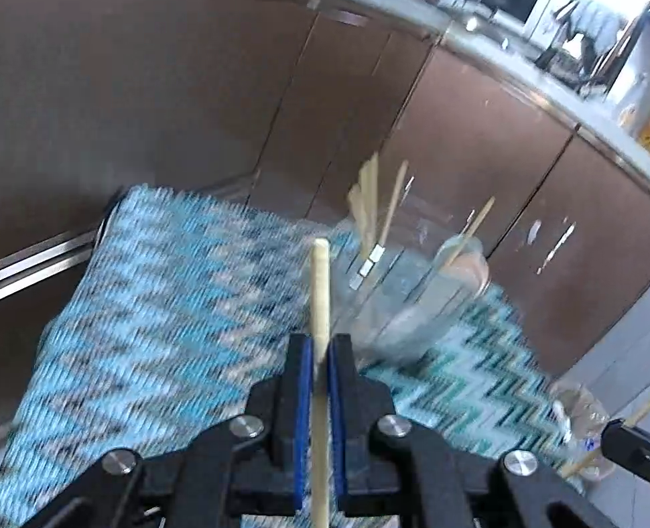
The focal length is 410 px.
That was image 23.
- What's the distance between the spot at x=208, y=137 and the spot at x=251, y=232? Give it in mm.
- around 157 mm
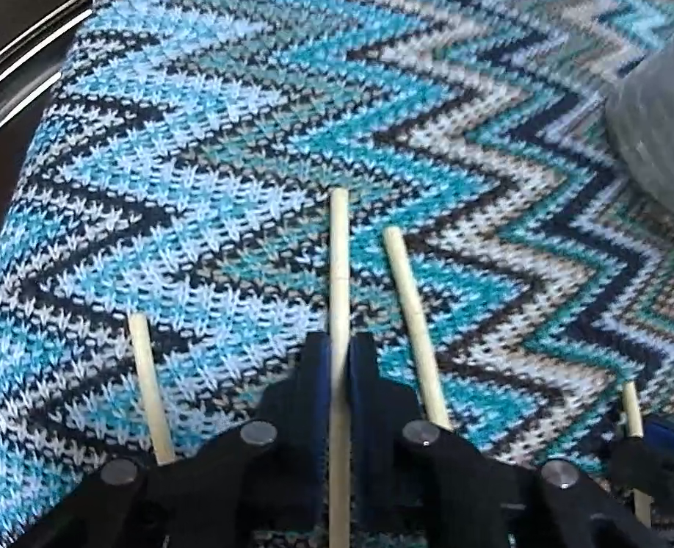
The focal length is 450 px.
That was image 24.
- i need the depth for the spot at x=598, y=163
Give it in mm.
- around 167 mm
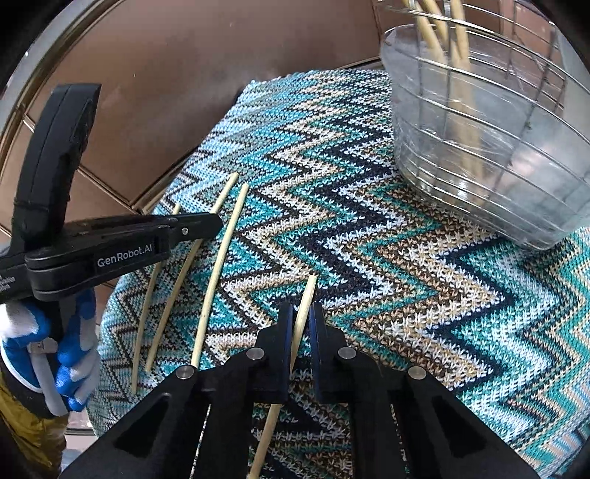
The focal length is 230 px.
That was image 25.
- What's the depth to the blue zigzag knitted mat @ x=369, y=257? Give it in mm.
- around 125 mm
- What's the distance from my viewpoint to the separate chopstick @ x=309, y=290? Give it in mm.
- around 126 mm
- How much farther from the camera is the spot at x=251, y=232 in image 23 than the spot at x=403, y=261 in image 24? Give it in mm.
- 374 mm
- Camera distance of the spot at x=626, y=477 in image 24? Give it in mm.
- around 123 mm
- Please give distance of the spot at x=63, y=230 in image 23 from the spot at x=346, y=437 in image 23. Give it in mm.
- around 464 mm
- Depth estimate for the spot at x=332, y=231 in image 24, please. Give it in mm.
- around 136 mm
